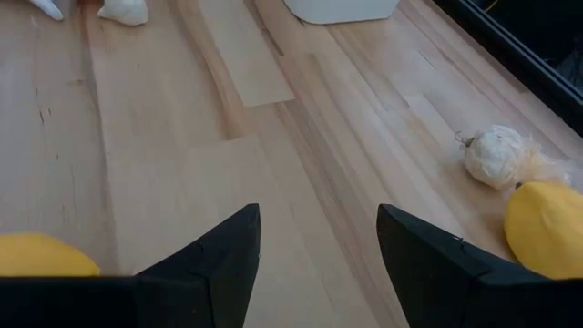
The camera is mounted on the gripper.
Operator: Which is nearer to us in this shot, the spot at (372, 144) or the spot at (567, 139)?
Robot: The spot at (372, 144).
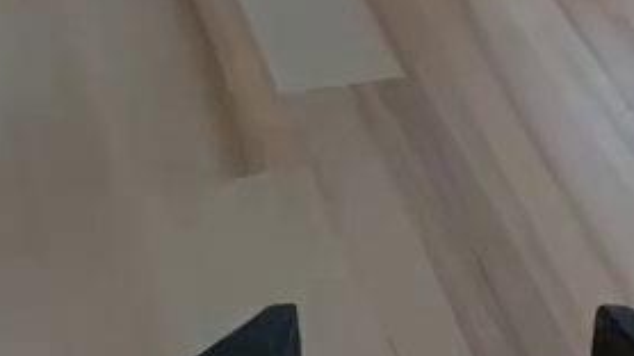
Operator: Which is nearer to us in this shot, the spot at (450, 142) or the spot at (306, 286)?
Robot: The spot at (306, 286).
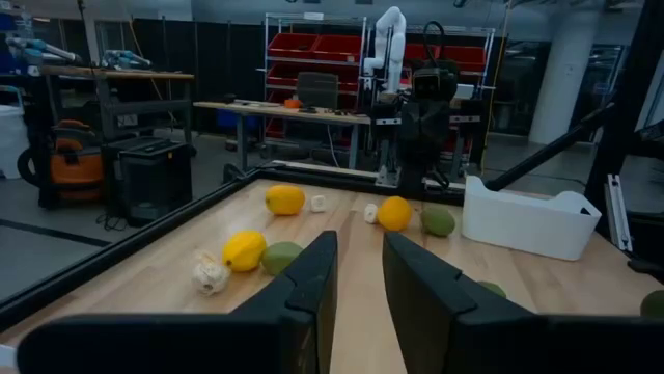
Operator: Which is nearer to us in this shot, the spot at (127, 181) or the spot at (178, 39)?
Robot: The spot at (127, 181).
